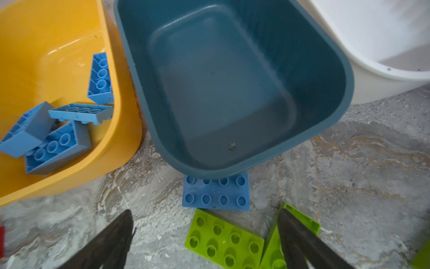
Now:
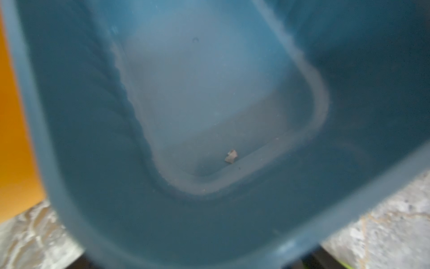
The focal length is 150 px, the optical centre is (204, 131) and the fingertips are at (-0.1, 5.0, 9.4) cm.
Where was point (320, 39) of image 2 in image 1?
[291, 74]
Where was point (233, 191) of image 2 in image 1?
[232, 164]
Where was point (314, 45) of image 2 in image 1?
[288, 78]
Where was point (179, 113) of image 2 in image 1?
[200, 118]
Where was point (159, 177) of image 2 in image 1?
[188, 155]
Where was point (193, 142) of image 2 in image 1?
[209, 136]
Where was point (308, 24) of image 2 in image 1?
[283, 65]
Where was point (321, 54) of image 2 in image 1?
[292, 84]
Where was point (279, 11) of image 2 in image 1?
[268, 55]
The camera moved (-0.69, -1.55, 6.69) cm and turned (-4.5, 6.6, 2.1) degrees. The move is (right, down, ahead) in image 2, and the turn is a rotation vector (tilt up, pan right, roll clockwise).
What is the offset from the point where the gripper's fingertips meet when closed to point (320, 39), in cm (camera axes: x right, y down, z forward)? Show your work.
In image 1: (291, 74)
Lens distortion: small
With the camera's turn undone = (291, 74) rotated by (4.5, -6.6, -2.1) degrees = (269, 61)
Disparity in x = 269 - 320 = -51 px
Pixels from centre = 269 - 204 = 65 px
Depth = (focal length · move right - pixels from centre · move ahead) / disparity = (150 · (-0.69) - 65 · 6.69) / (-51) = (-103.5 - 434.85) / (-51) = -538.35 / (-51) = 10.6 cm
Right of the camera ≈ 8.3 cm
Down from the camera ≈ -6.2 cm
From the fingertips = (right, down, depth) - fingertips = (8.3, -6.2, 10.6) - (-0.1, 5.0, 9.4) = (8.4, -11.2, 1.2) cm
Between the fingers? no
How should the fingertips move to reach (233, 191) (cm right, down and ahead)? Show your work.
In image 1: (232, 164)
Lens distortion: small
With the camera's turn undone = (232, 164) rotated by (4.5, -6.6, -2.1) degrees = (215, 151)
Disparity in y = 151 - 191 = -40 px
Pixels from centre = 151 - 131 = 20 px
Depth = (focal length · move down - pixels from centre · move ahead) / disparity = (150 · (-1.55) - 20 · 6.69) / (-40) = (-232.5 - 133.8) / (-40) = -366.3 / (-40) = 9.2 cm
Right of the camera ≈ 1.8 cm
Down from the camera ≈ 3.4 cm
From the fingertips = (right, down, depth) - fingertips = (1.8, 3.4, 9.2) - (-0.1, 5.0, 9.4) = (1.9, -1.6, -0.2) cm
Between the fingers? maybe
